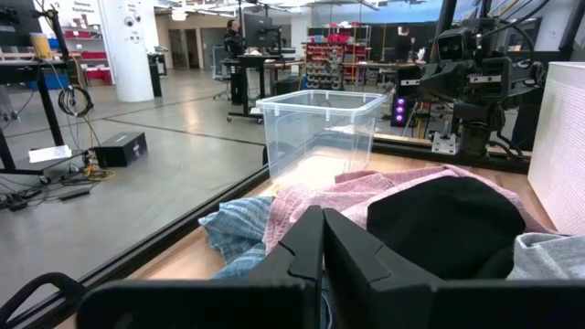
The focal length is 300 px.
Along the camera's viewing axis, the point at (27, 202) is 222.6 cm out.
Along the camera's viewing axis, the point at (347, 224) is 8.9 cm out.
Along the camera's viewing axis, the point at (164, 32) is 599.2 cm out.
